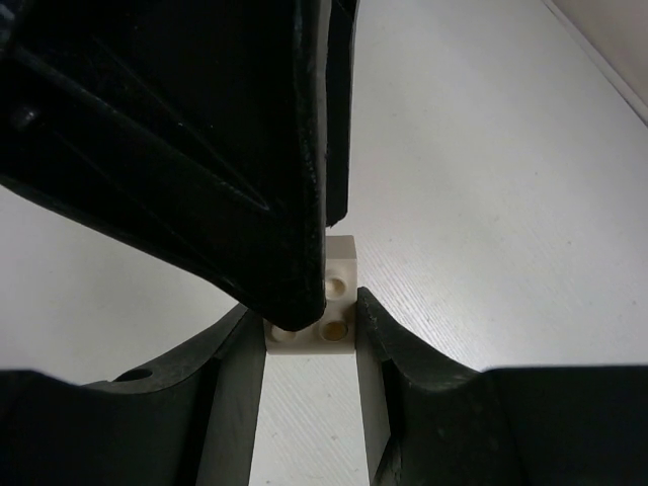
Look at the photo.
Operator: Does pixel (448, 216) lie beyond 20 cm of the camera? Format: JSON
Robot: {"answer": true}
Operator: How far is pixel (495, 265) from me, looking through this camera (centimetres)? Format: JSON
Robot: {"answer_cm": 38.0}
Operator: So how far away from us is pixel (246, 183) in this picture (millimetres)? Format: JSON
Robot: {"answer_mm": 82}
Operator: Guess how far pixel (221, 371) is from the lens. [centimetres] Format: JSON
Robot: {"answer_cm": 8.0}
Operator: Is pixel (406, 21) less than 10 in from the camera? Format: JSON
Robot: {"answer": false}
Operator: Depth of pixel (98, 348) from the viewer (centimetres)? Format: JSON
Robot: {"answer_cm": 33.0}
